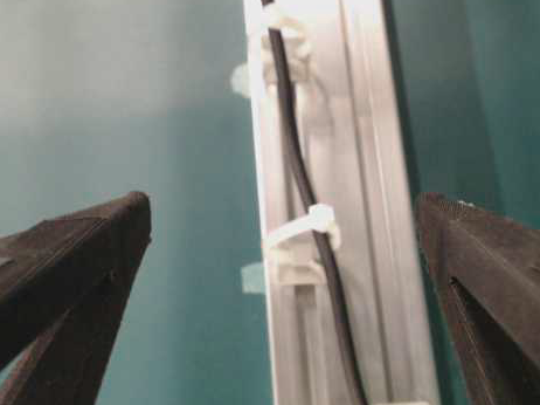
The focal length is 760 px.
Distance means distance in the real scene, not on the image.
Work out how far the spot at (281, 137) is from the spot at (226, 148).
31mm
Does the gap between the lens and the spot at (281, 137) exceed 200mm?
yes
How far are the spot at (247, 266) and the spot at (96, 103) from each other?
103mm
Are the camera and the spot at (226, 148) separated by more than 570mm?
no
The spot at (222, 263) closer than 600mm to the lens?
yes
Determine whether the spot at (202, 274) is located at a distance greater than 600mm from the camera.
no
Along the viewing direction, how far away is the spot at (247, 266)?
319mm
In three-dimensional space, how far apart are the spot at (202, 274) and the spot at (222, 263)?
9mm
